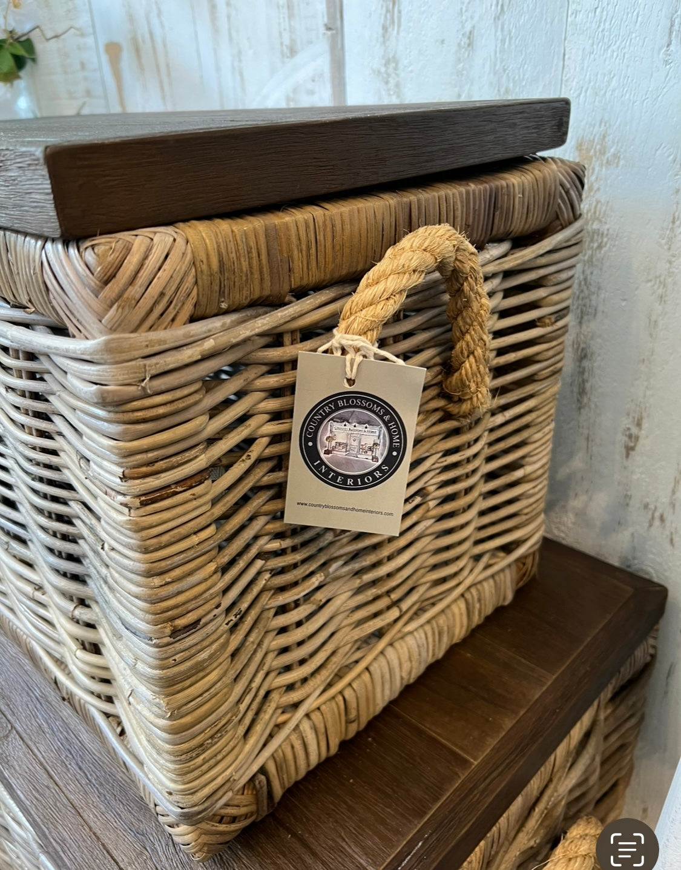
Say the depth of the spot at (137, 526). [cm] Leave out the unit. 40.2
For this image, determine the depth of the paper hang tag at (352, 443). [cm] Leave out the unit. 45.8
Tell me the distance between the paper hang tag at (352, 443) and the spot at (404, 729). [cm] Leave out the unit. 21.2
